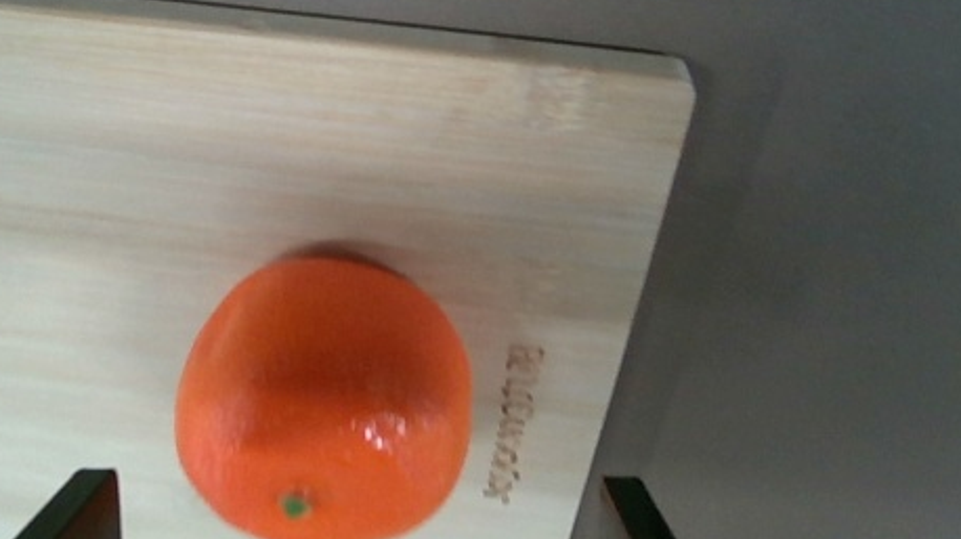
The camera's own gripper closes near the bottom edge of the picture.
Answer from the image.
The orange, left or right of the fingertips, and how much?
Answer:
0.4 inches left
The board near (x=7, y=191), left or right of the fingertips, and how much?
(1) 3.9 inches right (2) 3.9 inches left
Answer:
2
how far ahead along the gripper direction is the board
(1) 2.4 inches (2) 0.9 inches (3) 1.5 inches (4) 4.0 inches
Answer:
1
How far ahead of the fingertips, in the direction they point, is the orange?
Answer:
0.7 inches
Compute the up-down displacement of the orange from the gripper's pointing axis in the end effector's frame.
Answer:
0.8 inches up
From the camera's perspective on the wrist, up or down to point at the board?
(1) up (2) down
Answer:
1
